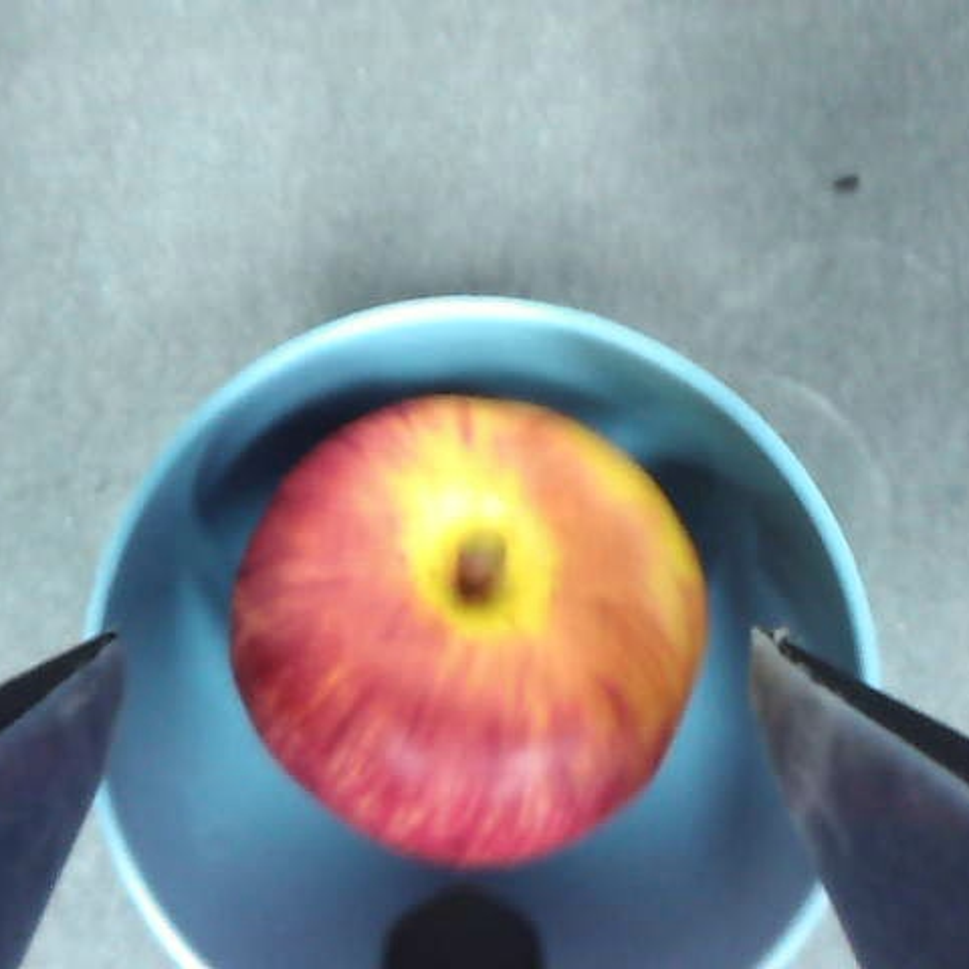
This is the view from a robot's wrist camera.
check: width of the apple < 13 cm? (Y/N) Y
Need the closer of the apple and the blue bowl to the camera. the apple
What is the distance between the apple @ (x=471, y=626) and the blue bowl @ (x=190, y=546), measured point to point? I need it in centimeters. 5.7 cm
